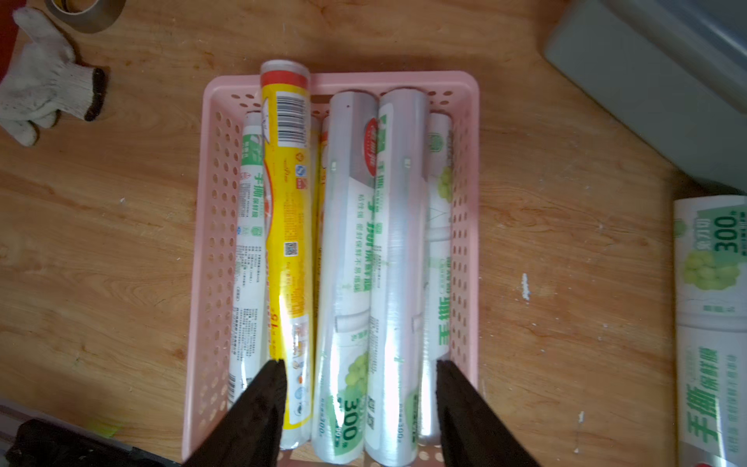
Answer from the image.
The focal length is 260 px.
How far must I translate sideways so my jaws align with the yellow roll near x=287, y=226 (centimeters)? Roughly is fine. 7 centimeters to the left
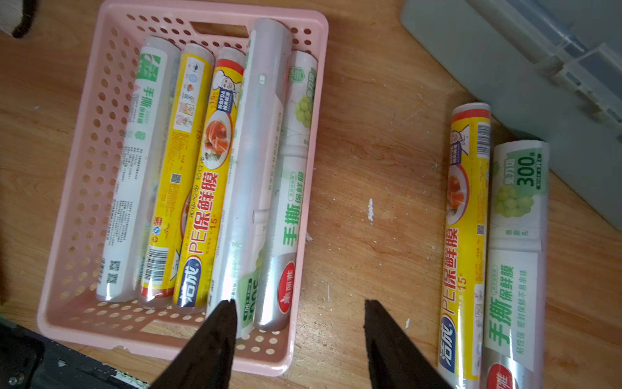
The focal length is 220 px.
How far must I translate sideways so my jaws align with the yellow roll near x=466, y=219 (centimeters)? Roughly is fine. 18 centimeters to the right
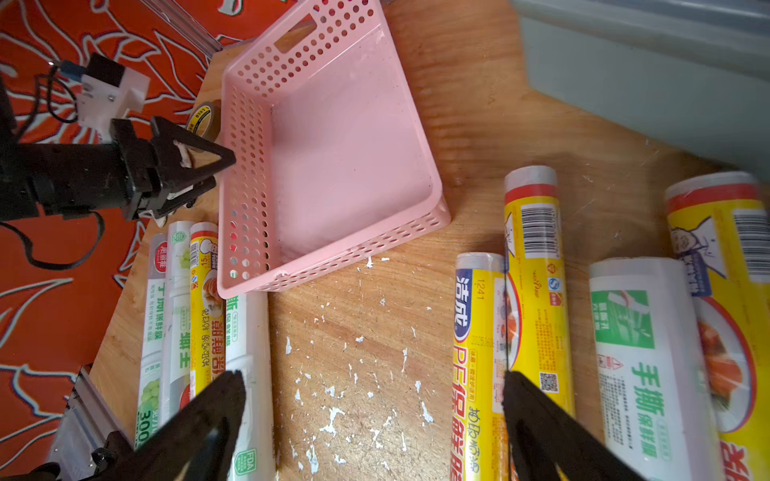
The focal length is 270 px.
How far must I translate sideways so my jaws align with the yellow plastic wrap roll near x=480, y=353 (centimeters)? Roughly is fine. 8 centimeters to the right
